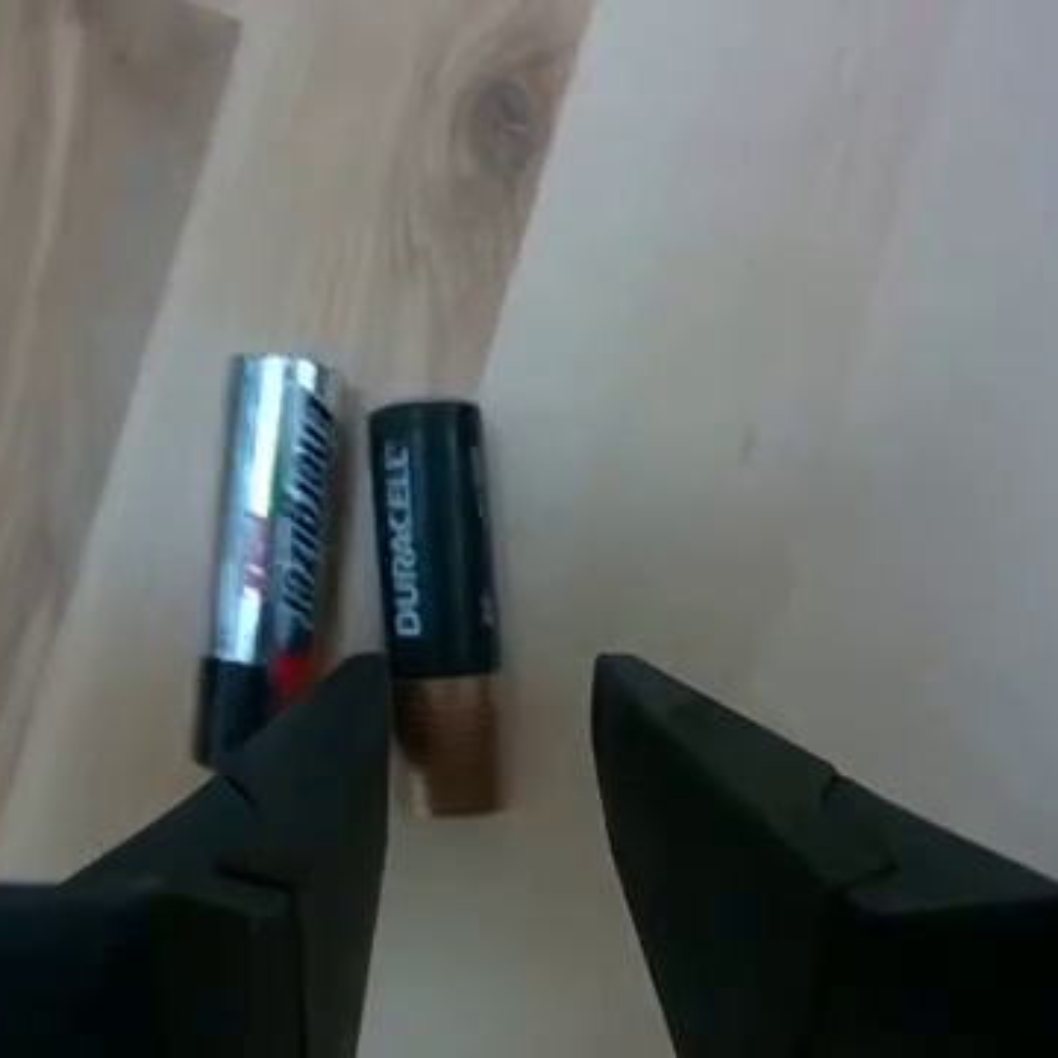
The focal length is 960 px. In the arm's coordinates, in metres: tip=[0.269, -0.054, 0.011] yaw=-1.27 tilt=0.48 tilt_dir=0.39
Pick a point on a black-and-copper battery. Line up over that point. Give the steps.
Black-and-copper battery: at (427, 430)
Going straight down, the gripper lands at: (481, 705)
Offset right in the picture ≈ -0.006 m
Offset up in the picture ≈ 0.032 m
Picture right, in the arm's axes = (cos(yaw), sin(yaw)) = (cos(-1.27), sin(-1.27)) = (0.296, -0.955)
Picture up, in the arm's axes = (-sin(yaw), cos(yaw)) = (0.955, 0.296)
Move = offset right × picture right + offset up × picture up = -0.006 × (0.296, -0.955) + 0.032 × (0.955, 0.296) = (0.029, 0.015) m
Target = tip + move = (0.269, -0.054) + (0.029, 0.015) = (0.298, -0.039) m
Length of the move = √(0.029² + 0.015²) = 0.033 m
Lined up already (within 0.02 m)? 0.033 ≥ 0.02, so no
